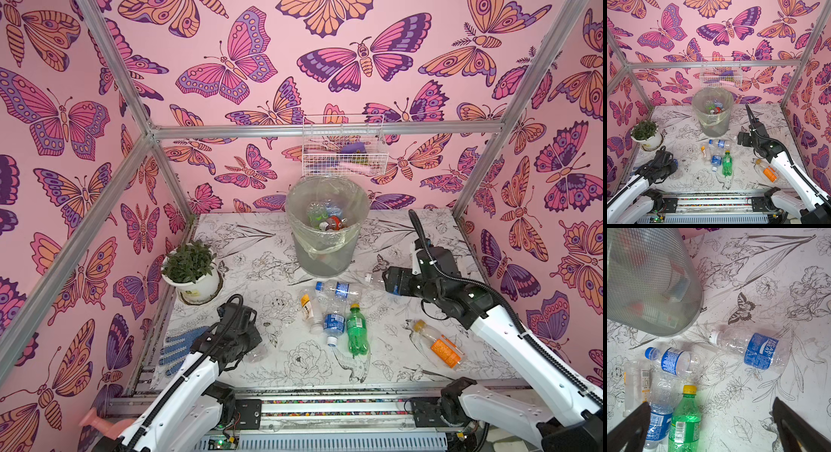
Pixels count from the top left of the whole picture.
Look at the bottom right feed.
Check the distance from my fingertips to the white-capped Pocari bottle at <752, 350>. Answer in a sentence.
The straight-line distance between the gripper tips and the white-capped Pocari bottle at <752, 350> is 6.6 inches.
